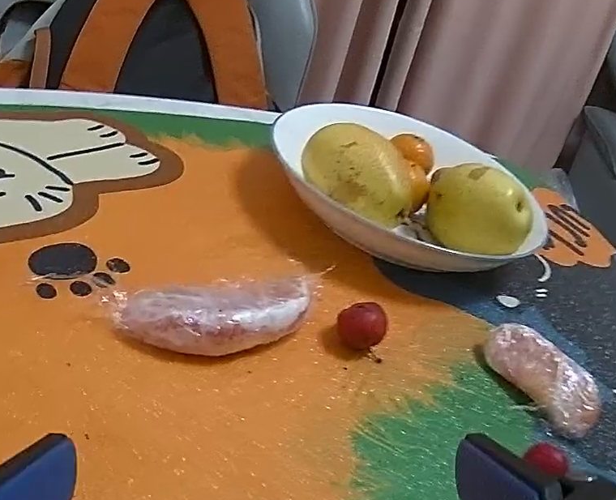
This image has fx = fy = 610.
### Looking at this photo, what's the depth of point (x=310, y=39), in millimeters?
Around 792 mm

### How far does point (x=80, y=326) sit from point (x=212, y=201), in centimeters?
Around 14.4 cm

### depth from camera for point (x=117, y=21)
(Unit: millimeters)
Around 681 mm

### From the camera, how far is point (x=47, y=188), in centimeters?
Around 34.9 cm

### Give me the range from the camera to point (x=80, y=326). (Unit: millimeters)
Around 265 mm

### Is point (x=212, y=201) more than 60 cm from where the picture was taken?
No

